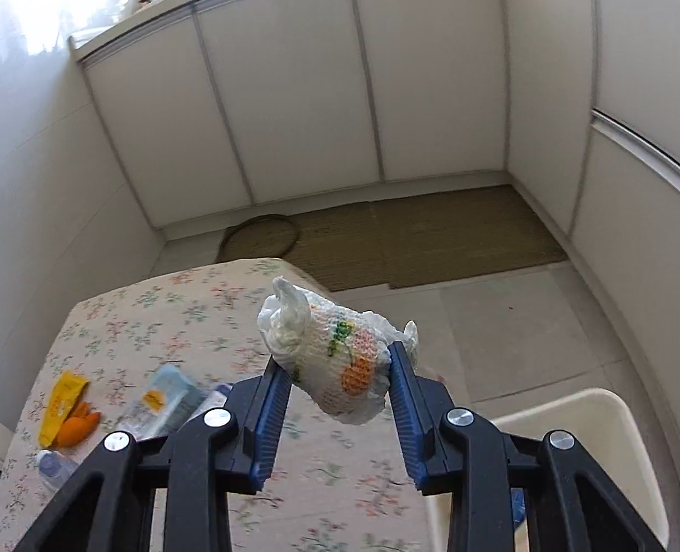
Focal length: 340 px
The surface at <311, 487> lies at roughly 263 mm from the camera.
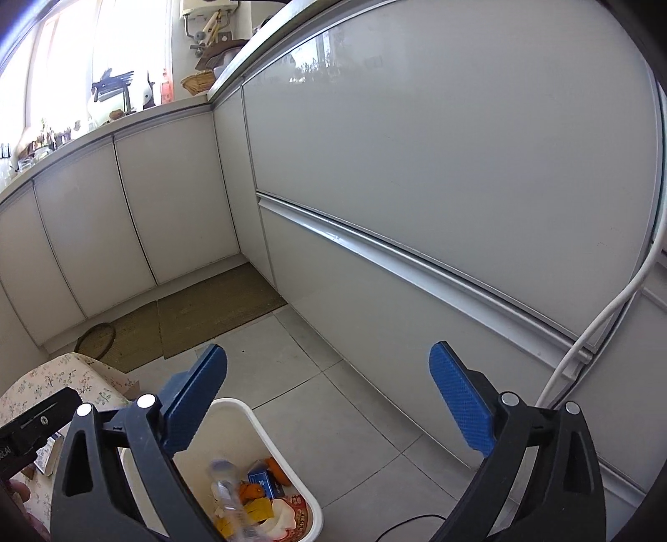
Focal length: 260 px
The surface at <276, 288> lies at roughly 796 mm from the camera.
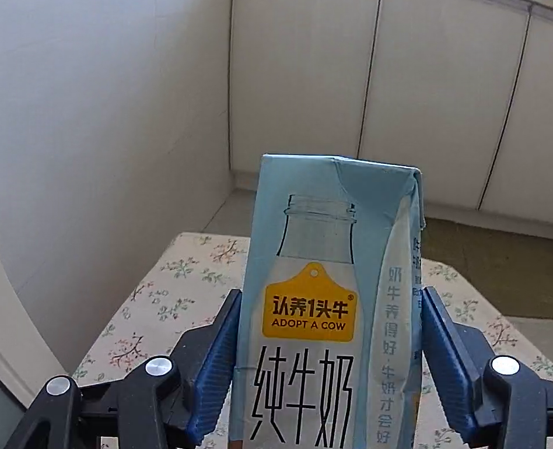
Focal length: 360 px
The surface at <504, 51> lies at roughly 701 mm from the camera.
